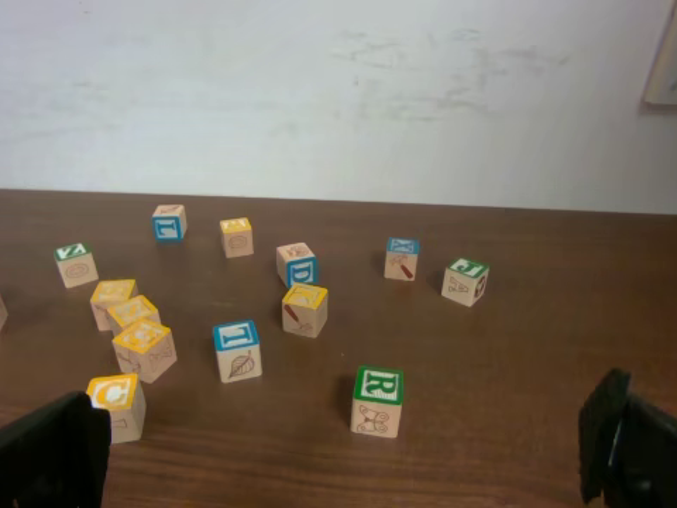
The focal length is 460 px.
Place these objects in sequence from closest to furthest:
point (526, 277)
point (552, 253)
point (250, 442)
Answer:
point (250, 442), point (526, 277), point (552, 253)

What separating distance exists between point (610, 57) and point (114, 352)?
0.612 m

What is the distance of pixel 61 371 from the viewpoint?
1.099ft

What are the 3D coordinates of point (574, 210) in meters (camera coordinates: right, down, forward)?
(0.325, -0.059, 0.641)

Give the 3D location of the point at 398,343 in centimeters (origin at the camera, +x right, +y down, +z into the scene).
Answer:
(4.9, 7.4, 37.9)

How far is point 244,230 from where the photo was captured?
484 millimetres

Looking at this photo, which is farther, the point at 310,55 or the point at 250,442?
the point at 310,55

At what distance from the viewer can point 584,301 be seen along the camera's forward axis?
1.465 feet

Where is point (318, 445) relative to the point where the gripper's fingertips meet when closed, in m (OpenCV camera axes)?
(-0.009, 0.086, 0.194)

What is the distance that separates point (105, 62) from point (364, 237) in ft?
1.279

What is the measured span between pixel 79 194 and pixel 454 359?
0.560 m

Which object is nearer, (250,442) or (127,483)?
(127,483)

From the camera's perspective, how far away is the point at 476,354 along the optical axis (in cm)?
37.1

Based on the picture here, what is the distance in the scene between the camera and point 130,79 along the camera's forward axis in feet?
1.853

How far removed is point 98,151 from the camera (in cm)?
61.6

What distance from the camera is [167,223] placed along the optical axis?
0.510m

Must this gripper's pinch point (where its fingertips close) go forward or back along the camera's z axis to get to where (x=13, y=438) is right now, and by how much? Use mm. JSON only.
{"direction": "back", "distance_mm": 28}

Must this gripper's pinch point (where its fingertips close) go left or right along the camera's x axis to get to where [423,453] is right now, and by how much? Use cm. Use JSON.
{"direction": "right", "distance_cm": 5.7}

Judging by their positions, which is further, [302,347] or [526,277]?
[526,277]

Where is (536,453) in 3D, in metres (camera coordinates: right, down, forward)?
(0.124, 0.125, 0.290)

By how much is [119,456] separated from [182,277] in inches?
8.17

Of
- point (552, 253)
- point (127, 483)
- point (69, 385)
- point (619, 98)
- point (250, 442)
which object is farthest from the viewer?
point (619, 98)

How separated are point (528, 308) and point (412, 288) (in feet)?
0.351

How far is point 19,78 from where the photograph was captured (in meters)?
0.567

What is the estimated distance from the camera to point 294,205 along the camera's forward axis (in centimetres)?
62.1

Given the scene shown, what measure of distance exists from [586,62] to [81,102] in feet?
2.066

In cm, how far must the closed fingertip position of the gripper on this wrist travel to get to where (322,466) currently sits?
20.4
